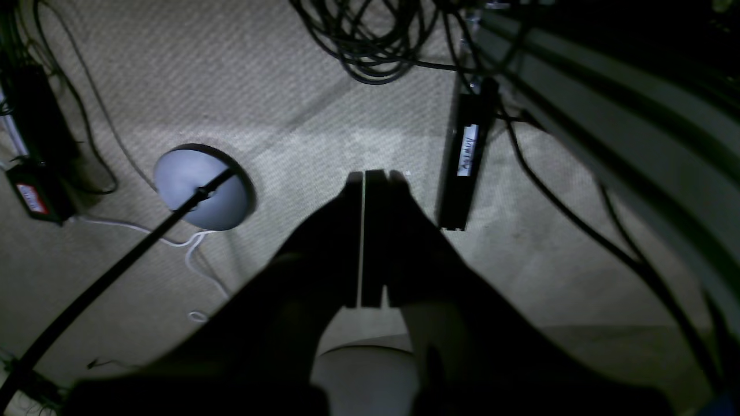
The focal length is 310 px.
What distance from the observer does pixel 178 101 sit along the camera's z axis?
933 millimetres

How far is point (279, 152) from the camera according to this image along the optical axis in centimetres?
101.0

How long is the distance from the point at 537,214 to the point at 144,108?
4.112 ft

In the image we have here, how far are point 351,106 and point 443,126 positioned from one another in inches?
10.75

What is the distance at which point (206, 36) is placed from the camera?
0.822 metres

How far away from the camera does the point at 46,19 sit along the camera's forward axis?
81.6cm

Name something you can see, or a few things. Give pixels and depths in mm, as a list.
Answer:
- black power strip (465,156): 869 mm

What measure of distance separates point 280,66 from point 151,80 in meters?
0.393

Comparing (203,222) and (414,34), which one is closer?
(414,34)

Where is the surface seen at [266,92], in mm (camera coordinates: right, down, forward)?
(-315, -340, 899)

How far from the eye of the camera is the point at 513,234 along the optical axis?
1024 mm

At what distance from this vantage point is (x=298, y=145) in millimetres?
990

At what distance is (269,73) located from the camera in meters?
0.865

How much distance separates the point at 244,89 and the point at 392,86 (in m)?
0.423

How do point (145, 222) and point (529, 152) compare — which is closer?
point (529, 152)

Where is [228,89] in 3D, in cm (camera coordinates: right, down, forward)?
(-42.6, -35.0, 90.1)

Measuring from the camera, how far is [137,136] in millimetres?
1014
